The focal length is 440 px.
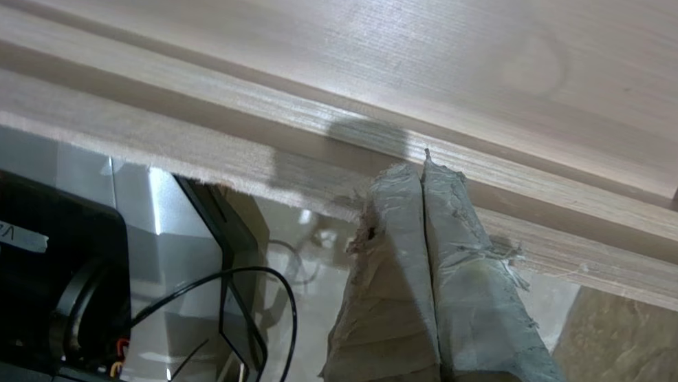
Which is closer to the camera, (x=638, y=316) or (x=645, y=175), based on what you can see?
(x=645, y=175)

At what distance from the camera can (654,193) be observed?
37.3cm

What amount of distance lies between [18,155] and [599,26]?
0.51 metres

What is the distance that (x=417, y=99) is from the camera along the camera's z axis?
346mm

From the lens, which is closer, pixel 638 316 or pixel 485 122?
pixel 485 122

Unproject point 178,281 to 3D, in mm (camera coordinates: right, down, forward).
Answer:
(-156, 89, 443)

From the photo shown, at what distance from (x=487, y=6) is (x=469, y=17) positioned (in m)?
0.02

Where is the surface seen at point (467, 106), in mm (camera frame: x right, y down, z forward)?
(103, -68, 350)

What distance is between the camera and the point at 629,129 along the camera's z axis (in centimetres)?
36.4

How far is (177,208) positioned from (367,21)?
0.792ft

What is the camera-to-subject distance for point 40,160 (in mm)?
420

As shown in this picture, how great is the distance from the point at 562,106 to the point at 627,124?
0.06 metres

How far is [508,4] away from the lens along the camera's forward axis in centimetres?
34.2

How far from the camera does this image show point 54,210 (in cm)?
42.8

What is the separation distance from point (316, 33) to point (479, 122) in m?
0.15

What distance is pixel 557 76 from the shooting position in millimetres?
355

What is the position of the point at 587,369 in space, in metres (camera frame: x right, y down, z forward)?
(0.364, 0.262, 0.604)

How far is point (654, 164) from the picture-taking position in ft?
1.21

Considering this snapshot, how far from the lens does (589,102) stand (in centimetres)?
36.1

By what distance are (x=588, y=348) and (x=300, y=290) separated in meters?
0.45
